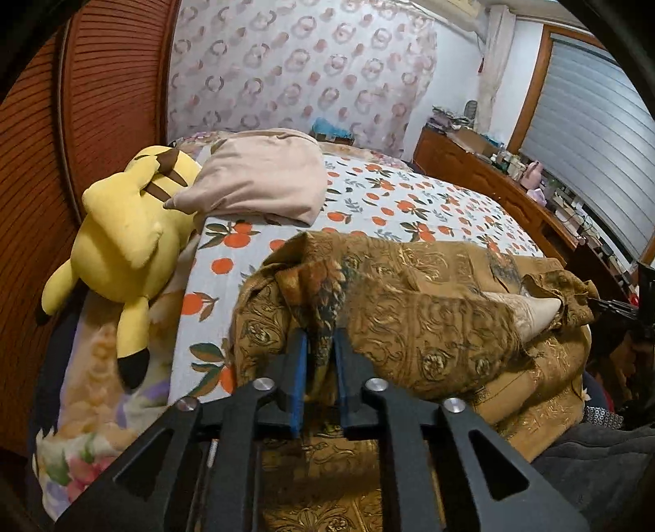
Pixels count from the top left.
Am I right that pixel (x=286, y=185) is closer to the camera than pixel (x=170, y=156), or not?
Yes

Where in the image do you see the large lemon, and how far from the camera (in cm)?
No large lemon in view, so I can't say.

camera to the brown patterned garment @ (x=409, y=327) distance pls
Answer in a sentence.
From the look of it, the brown patterned garment @ (x=409, y=327) is 13.8 cm from the camera.

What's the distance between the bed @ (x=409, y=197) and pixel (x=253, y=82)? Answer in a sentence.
The estimated distance from pixel (x=253, y=82) to the bed @ (x=409, y=197) is 184.2 cm.

